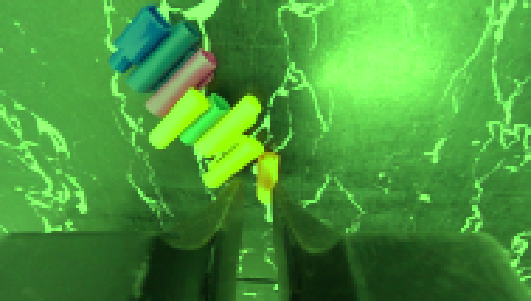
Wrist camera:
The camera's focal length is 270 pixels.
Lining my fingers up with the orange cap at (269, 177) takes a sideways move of 7 millimetres to the right.
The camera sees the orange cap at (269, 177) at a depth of 156 millimetres.
